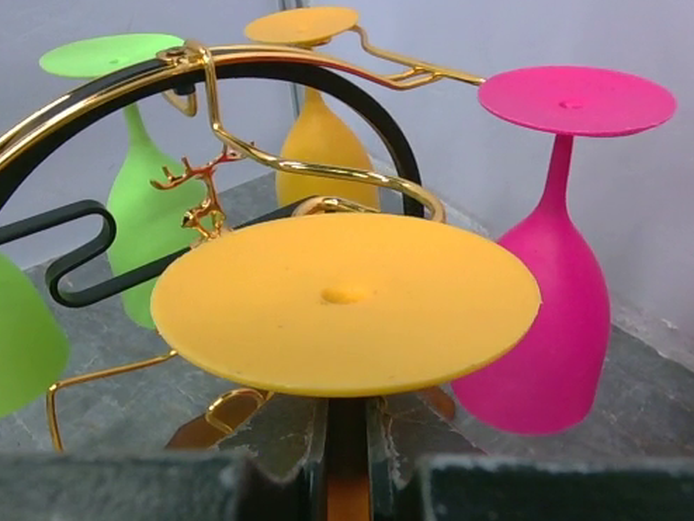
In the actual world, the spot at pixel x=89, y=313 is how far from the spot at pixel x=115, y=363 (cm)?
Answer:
Estimated: 8.7 cm.
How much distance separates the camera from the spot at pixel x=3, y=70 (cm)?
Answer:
Estimated at 60.0 cm.
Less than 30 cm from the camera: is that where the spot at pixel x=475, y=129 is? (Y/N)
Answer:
N
